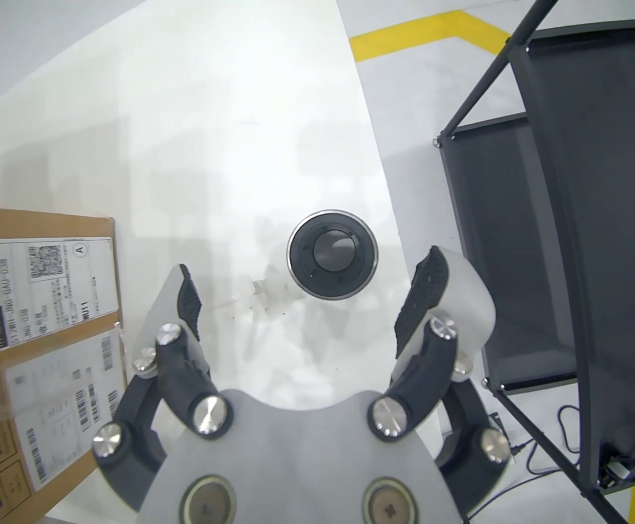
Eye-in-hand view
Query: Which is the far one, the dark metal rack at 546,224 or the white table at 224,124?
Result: dark metal rack
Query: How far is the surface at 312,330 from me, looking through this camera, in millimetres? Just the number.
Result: 205
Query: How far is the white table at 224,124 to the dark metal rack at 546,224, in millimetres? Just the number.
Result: 867
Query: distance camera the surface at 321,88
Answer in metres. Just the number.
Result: 0.190
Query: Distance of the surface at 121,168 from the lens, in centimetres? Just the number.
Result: 22.9
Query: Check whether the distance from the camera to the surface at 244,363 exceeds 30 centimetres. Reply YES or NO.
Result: NO
